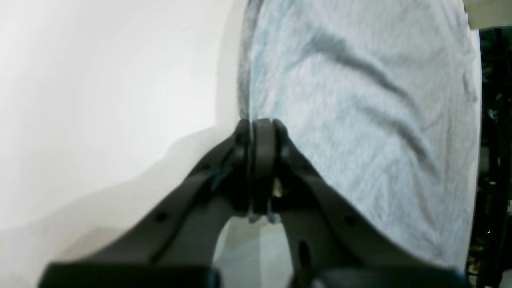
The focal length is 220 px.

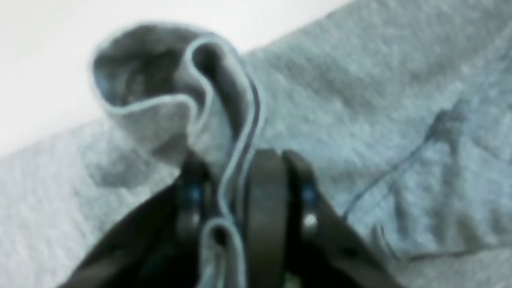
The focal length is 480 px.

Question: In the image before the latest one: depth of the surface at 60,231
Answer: approx. 8.5 centimeters

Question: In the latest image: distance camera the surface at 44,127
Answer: approx. 21.6 centimeters

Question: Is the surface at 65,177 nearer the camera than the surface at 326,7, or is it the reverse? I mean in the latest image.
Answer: the surface at 65,177

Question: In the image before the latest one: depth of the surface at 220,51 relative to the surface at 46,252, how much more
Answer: approx. 3.1 centimeters

